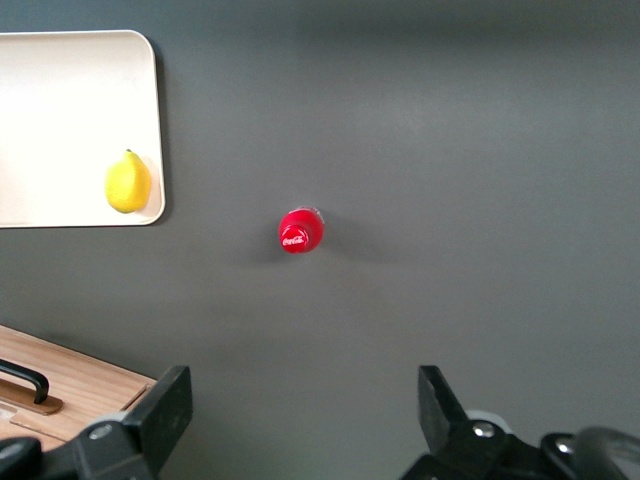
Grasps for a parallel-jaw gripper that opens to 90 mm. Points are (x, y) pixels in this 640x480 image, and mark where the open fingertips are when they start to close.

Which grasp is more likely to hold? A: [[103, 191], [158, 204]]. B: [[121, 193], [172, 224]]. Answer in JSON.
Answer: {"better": "A", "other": "finger_hits_object"}

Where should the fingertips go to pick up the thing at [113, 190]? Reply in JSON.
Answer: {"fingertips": [[102, 177], [162, 189]]}

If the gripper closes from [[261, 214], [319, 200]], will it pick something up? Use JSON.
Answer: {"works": false, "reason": "misses"}

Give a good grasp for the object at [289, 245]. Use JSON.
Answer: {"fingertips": [[268, 240], [325, 225]]}

